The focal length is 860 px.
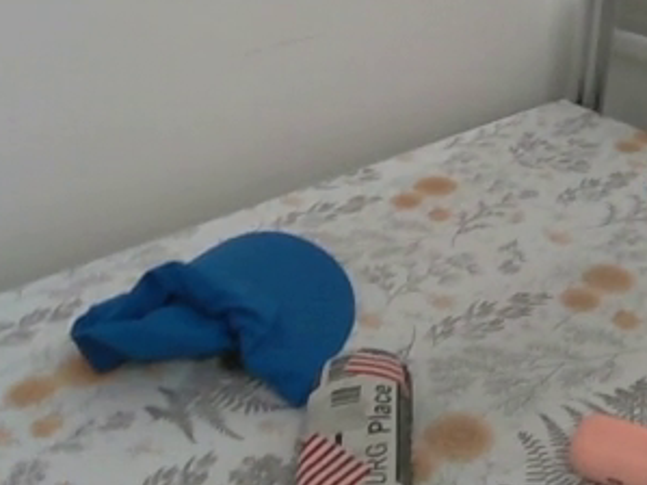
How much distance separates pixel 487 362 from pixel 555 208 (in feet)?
0.76

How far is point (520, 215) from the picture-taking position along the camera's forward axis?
745mm

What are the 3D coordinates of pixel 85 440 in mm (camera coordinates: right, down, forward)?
(-143, 119, 532)

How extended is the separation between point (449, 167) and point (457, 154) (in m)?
0.03

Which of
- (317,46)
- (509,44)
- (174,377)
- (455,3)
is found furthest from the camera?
(509,44)

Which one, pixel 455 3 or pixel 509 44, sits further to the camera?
pixel 509 44

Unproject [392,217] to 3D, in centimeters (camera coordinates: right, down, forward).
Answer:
(6.2, -2.2, 75.4)

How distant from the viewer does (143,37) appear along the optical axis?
27.38 inches

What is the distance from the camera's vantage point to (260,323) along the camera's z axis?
55.2cm

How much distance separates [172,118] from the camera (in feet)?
2.43

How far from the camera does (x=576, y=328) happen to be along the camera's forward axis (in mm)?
604

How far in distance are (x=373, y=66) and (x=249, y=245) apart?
0.28 metres

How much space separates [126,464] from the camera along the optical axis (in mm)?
514

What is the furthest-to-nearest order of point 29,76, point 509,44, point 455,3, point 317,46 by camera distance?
point 509,44
point 455,3
point 317,46
point 29,76

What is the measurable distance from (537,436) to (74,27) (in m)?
0.45

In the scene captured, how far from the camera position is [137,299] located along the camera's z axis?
0.58m

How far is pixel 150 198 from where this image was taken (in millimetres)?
759

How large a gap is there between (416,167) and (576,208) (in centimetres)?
16.5

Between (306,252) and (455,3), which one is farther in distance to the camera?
(455,3)

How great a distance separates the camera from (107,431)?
53.8 cm

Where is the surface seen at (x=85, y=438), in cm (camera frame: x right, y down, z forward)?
(-14.4, 11.9, 53.4)

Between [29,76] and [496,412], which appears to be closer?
[496,412]

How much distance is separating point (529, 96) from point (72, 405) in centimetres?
65.5
